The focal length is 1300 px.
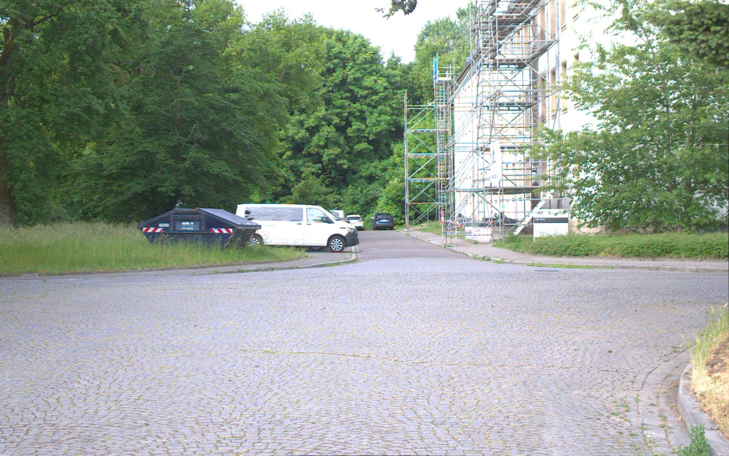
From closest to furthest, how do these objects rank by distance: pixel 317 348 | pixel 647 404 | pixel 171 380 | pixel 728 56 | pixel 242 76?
pixel 647 404 → pixel 171 380 → pixel 728 56 → pixel 317 348 → pixel 242 76

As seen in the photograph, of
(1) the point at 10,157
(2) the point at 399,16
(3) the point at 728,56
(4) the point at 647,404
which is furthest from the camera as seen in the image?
(1) the point at 10,157

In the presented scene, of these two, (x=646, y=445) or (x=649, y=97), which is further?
(x=649, y=97)

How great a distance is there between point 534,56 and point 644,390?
50019 mm

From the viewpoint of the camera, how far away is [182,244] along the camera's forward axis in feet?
126

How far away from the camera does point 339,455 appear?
8.22m

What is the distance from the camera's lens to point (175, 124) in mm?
69455

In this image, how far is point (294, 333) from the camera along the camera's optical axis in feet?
52.1

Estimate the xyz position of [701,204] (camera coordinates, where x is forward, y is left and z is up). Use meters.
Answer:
(42.20, -11.01, 0.62)

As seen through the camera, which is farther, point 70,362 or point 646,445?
point 70,362

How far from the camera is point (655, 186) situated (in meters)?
40.2

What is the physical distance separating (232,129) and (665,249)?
129 feet

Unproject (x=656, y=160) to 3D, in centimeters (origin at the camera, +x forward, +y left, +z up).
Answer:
(4038, -914, 192)

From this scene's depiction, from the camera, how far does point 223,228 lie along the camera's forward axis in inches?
1580

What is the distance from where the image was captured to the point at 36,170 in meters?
53.7

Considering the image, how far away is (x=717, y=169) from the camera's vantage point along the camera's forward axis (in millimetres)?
39808

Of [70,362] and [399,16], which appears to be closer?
[70,362]

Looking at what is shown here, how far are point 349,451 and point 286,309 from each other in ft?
38.4

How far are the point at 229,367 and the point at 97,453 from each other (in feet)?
13.8

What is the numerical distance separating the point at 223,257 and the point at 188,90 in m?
37.8

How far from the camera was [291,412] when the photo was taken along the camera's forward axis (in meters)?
9.86

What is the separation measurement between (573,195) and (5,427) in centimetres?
4487

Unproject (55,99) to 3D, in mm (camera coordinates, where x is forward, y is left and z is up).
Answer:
(59250, 13950, 5607)
